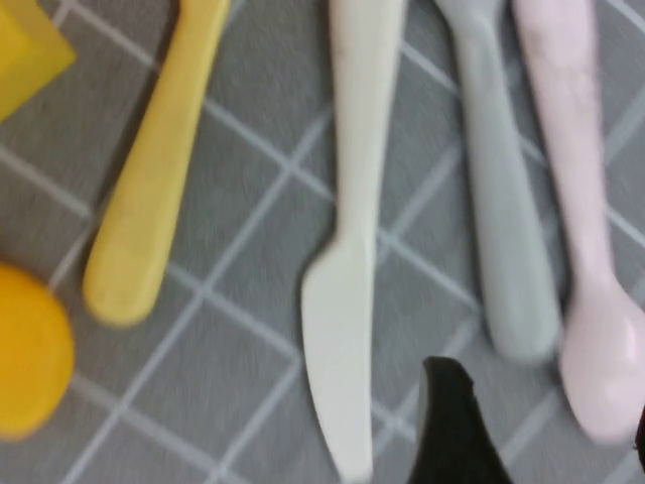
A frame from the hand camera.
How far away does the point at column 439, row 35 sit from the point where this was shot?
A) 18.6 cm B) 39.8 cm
A) 18.6 cm

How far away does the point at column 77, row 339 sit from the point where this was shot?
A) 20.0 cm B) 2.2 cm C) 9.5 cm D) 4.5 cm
A) 20.0 cm

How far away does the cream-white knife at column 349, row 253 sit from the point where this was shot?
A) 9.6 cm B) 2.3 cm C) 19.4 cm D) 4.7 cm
C) 19.4 cm

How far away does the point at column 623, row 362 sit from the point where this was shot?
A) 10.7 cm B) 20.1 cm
B) 20.1 cm

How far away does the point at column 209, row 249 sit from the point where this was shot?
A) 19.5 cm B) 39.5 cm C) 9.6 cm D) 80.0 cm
A) 19.5 cm

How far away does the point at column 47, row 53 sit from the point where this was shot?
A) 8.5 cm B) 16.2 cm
B) 16.2 cm

